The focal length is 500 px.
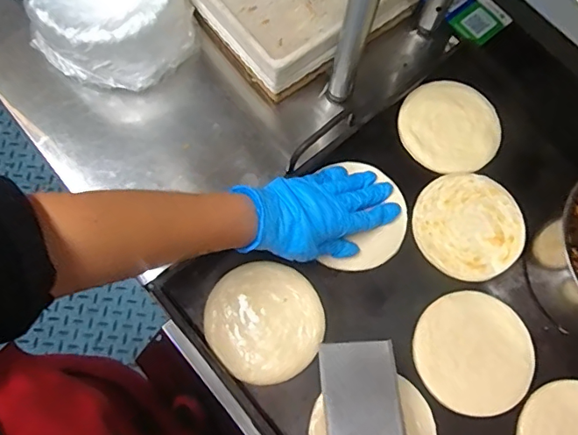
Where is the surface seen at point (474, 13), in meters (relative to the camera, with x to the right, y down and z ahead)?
(0.377, -0.414, 1.014)

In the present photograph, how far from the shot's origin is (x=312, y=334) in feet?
1.72

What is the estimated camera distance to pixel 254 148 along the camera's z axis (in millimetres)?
610

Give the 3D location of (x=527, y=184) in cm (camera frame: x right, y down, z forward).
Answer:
(28.3, -3.9, 59.0)

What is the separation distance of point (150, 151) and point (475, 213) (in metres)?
0.39

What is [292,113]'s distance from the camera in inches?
24.62

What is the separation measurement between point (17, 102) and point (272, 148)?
330 mm

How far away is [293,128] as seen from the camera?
2.037 ft

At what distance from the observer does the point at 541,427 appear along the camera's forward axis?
51.5cm

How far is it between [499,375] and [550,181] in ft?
0.78

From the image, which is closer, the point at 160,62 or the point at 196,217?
the point at 196,217

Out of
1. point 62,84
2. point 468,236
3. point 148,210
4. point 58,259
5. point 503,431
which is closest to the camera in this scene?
point 58,259

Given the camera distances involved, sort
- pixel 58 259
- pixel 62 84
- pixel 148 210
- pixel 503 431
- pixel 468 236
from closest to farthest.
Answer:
pixel 58 259 → pixel 148 210 → pixel 503 431 → pixel 468 236 → pixel 62 84

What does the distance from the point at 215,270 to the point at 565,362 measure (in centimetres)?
38.9

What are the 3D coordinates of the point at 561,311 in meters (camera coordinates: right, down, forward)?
(0.299, 0.103, 0.546)

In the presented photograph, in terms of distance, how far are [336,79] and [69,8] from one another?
12.66 inches

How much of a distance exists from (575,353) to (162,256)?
0.45 m

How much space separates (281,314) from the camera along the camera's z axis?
0.53 meters

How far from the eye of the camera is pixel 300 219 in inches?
18.79

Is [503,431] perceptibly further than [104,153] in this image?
No

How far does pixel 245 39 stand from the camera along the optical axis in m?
0.57

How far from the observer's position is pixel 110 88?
61.8cm

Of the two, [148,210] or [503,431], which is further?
[503,431]
